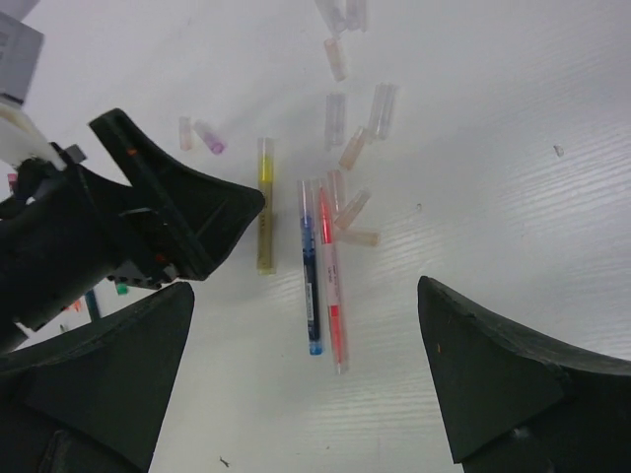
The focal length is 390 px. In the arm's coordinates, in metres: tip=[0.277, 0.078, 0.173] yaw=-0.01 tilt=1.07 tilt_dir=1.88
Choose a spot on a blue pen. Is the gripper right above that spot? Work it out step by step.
Blue pen: pixel (306, 192)
Going straight down, the gripper lands at: (415, 284)
Error right in the picture ≈ -0.086 m
Error up in the picture ≈ 0.076 m
Picture right, in the arm's axes = (cos(yaw), sin(yaw)) = (cos(-0.01), sin(-0.01)) = (1.000, -0.010)
Picture up, in the arm's axes = (-sin(yaw), cos(yaw)) = (0.010, 1.000)
Move = error right × picture right + error up × picture up = -0.086 × (1.000, -0.010) + 0.076 × (0.010, 1.000) = (-0.085, 0.077) m
New position = tip + move = (0.277, 0.078) + (-0.085, 0.077) = (0.192, 0.155) m
Distance to move = √((-0.085)² + 0.077²) = 0.115 m
Lined up (within 0.02 m)? 0.115 ≥ 0.02, so no
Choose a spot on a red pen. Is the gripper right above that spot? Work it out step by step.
Red pen: pixel (333, 301)
Going straight down, the gripper lands at: (415, 284)
Error right in the picture ≈ -0.062 m
Error up in the picture ≈ -0.012 m
Picture right, in the arm's axes = (cos(yaw), sin(yaw)) = (cos(-0.01), sin(-0.01)) = (1.000, -0.010)
Picture up, in the arm's axes = (-sin(yaw), cos(yaw)) = (0.010, 1.000)
Move = error right × picture right + error up × picture up = -0.062 × (1.000, -0.010) + (-0.012) × (0.010, 1.000) = (-0.062, -0.011) m
New position = tip + move = (0.277, 0.078) + (-0.062, -0.011) = (0.215, 0.067) m
Distance to move = √((-0.062)² + (-0.011)²) = 0.063 m
Lined up (within 0.02 m)? 0.063 ≥ 0.02, so no
